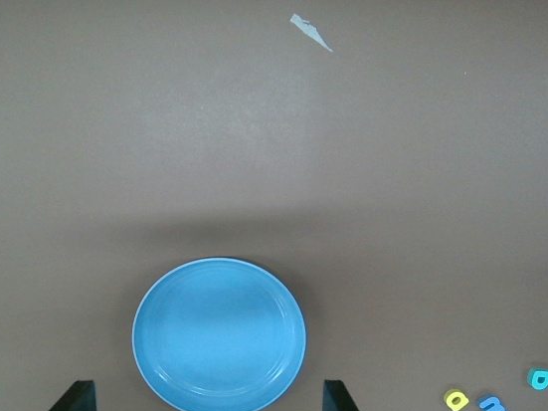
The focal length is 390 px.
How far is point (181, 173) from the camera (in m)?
0.425
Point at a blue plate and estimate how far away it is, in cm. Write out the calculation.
Pixel: (219, 325)
Endpoints: (132, 338), (304, 338)
Size in the image = 304 - 132 = 172 px
Physical size ≈ 19.7 cm
Depth = focal length · physical size / size in the image = 390 · 19.7 / 172 = 44.7 cm
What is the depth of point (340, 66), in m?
0.404
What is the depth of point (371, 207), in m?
0.434
